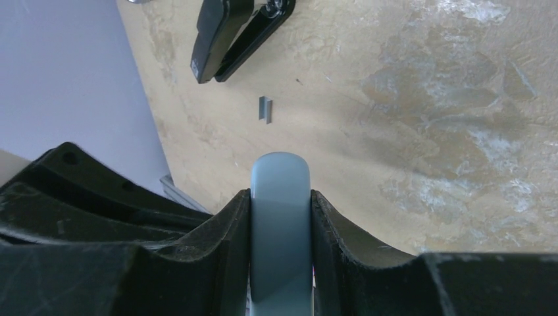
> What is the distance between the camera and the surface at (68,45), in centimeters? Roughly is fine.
About 50 cm.
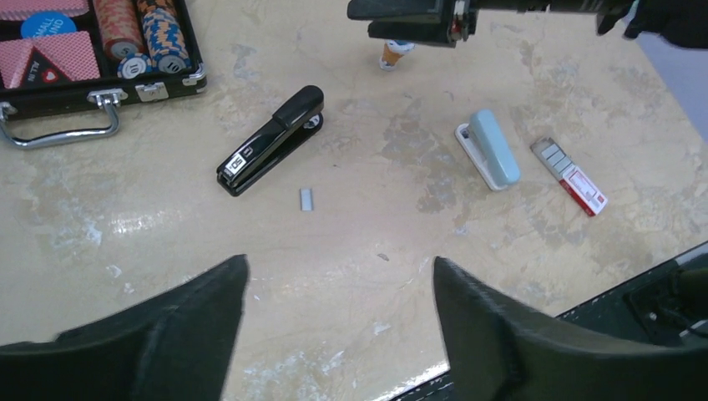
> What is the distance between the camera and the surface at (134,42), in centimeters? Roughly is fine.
About 39 cm.
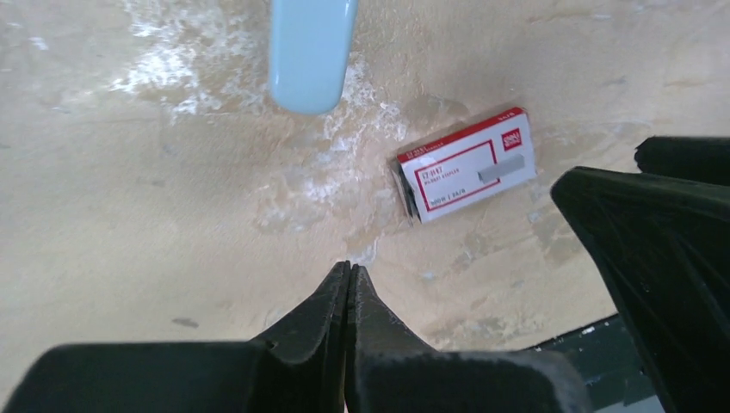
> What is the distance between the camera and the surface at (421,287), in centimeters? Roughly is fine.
About 24 cm.
